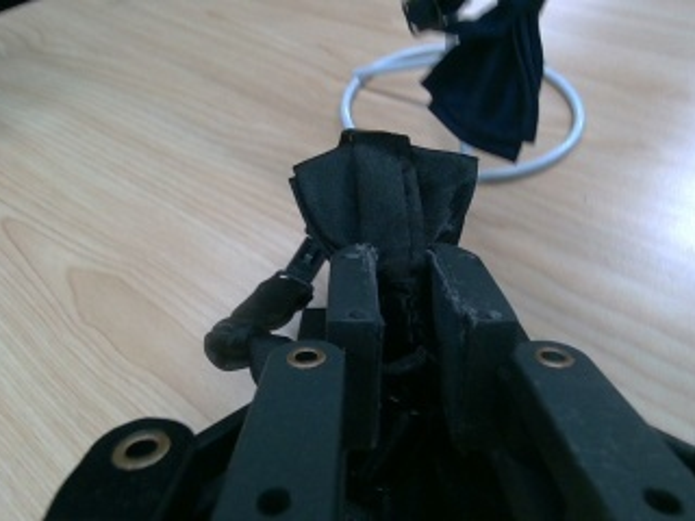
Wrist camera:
further back: the spot at pixel (635, 124) or the dark fabric seen at (491, 74) - the spot at pixel (635, 124)
further back: the spot at pixel (659, 74) or the spot at pixel (59, 313) - the spot at pixel (659, 74)
further back: the spot at pixel (96, 51) or the spot at pixel (533, 394) - the spot at pixel (96, 51)
